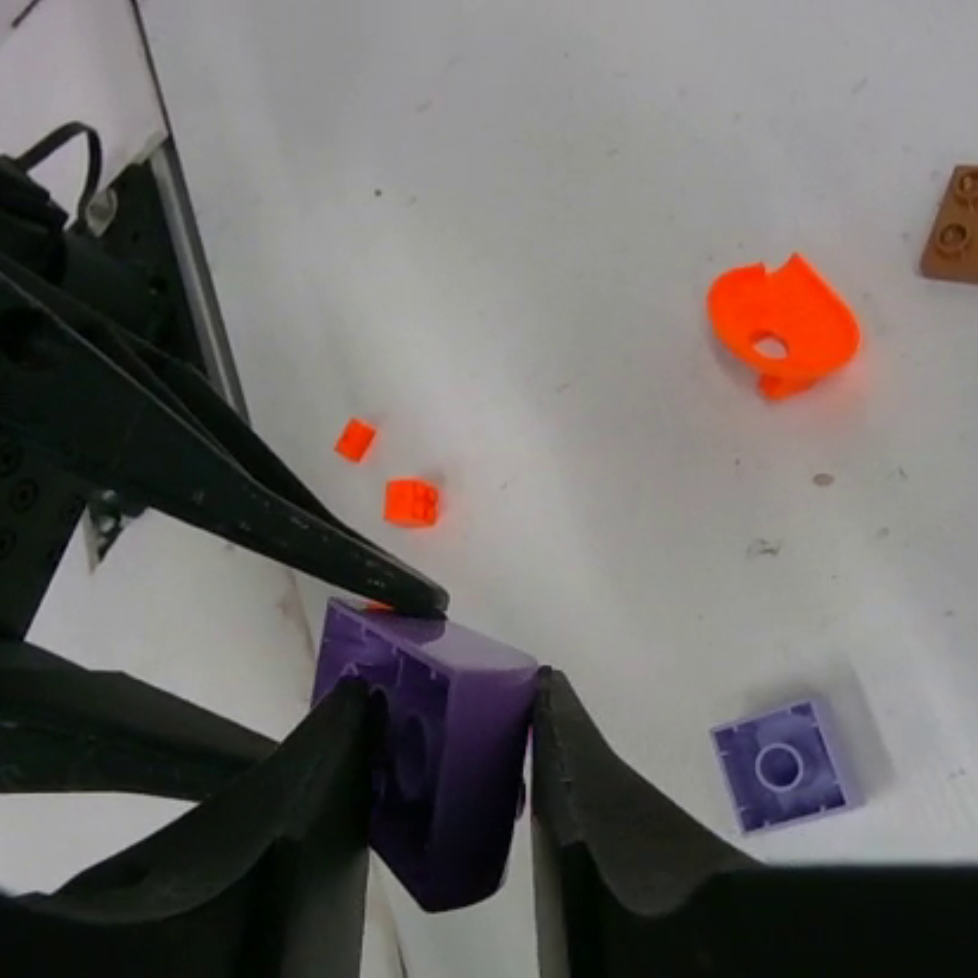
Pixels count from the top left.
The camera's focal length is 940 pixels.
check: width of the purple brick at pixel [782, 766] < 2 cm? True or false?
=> false
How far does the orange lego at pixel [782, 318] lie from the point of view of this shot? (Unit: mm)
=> 295 mm
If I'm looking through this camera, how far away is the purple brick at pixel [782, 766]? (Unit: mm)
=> 260 mm
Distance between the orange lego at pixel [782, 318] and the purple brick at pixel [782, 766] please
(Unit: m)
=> 0.139 m
